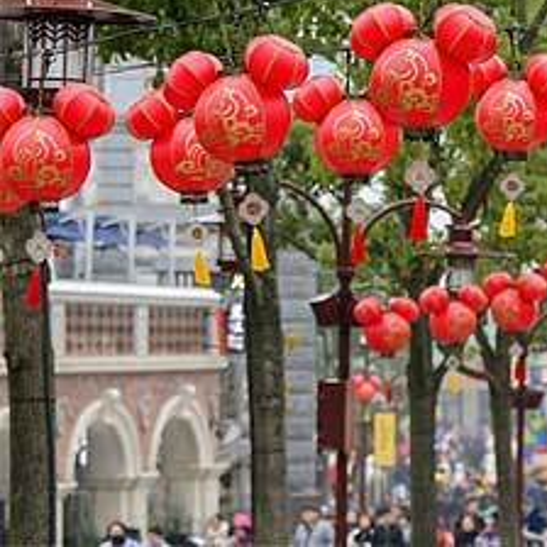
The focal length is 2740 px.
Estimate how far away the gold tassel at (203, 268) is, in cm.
2309.4
